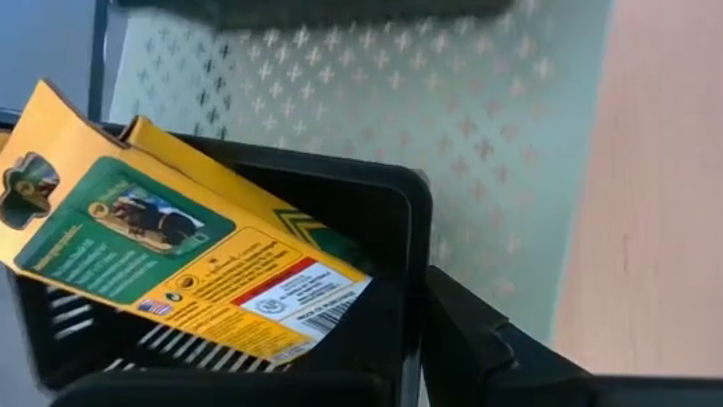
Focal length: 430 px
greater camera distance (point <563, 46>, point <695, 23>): point <695, 23>
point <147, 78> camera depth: 22 cm
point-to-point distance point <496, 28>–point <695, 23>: 20 cm
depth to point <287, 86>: 19 cm
